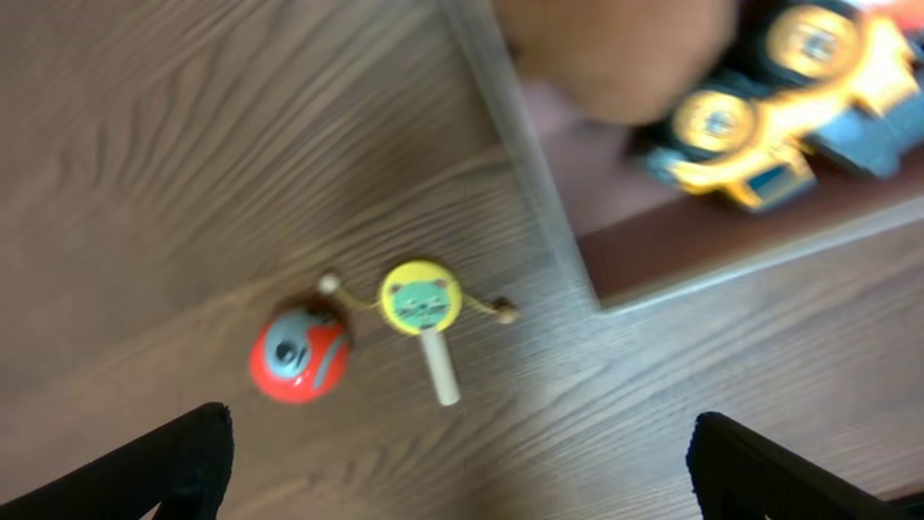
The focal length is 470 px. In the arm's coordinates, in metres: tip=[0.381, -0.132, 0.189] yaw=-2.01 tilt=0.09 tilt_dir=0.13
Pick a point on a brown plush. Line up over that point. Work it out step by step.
Brown plush: pixel (624, 52)
Where the gripper would land: (478, 195)
Error right in the image ~ 0.054 m
Error up in the image ~ 0.074 m
Image right, in the arm's axes = (cos(yaw), sin(yaw)) = (cos(-2.01), sin(-2.01)) = (-0.425, -0.905)
Image up, in the arm's axes = (-sin(yaw), cos(yaw)) = (0.905, -0.425)
Move = error right * image right + error up * image up = 0.054 * (-0.425, -0.905) + 0.074 * (0.905, -0.425) = (0.044, -0.080) m
New position = tip + move = (0.381, -0.132) + (0.044, -0.080) = (0.425, -0.212) m
Distance to move = sqrt(0.044**2 + (-0.080)**2) = 0.091 m
Lined up to begin with (within 0.02 m)? 0.091 >= 0.02, so no
